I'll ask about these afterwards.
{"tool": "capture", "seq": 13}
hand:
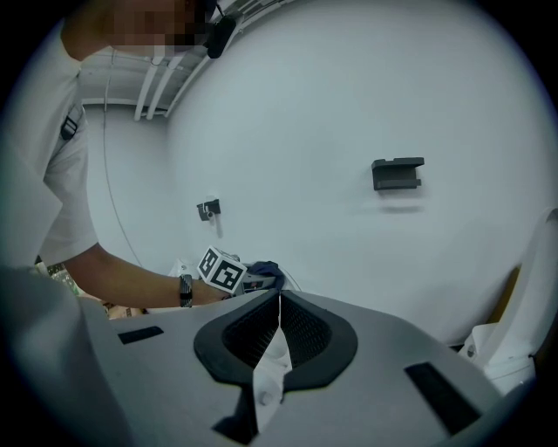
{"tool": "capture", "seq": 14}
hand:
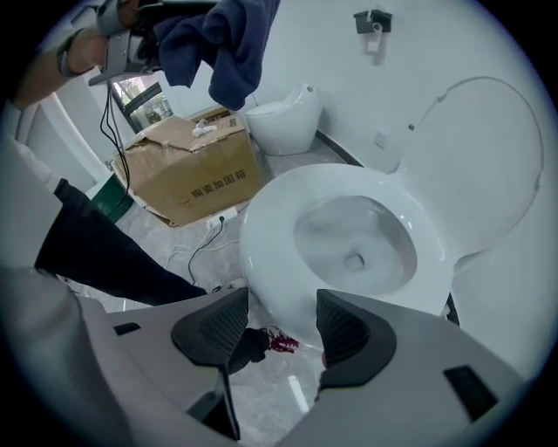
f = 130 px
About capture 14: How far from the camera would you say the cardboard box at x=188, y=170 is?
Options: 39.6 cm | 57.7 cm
57.7 cm
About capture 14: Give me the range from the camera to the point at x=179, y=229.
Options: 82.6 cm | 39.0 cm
82.6 cm
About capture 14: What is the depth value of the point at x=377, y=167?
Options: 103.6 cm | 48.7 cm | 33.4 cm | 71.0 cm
71.0 cm
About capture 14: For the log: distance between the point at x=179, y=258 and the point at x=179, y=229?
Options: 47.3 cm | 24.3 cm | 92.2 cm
24.3 cm
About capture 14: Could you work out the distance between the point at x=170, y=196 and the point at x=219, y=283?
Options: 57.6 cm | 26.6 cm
57.6 cm
